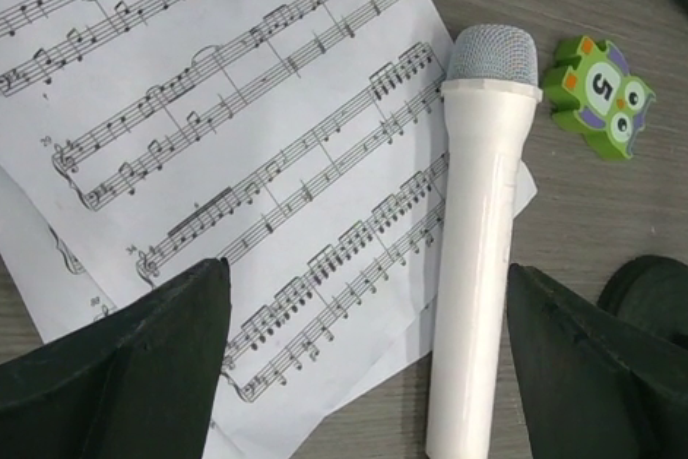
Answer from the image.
Which direction, right or left in the image, do you nudge the white microphone to move it farther from the small green owl tile at <598, 97>?
=> left
Which way would a fan aimed from the small green owl tile at <598, 97> at the white microphone push the air, right or left as seen by the camera?
=> left
